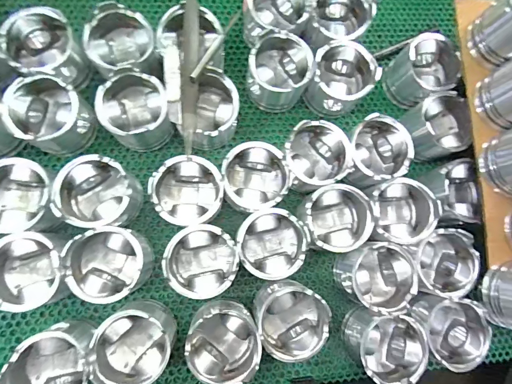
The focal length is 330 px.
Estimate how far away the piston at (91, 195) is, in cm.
45.1
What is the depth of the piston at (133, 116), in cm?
47.6
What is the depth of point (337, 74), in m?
0.471
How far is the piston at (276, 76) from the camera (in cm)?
50.9
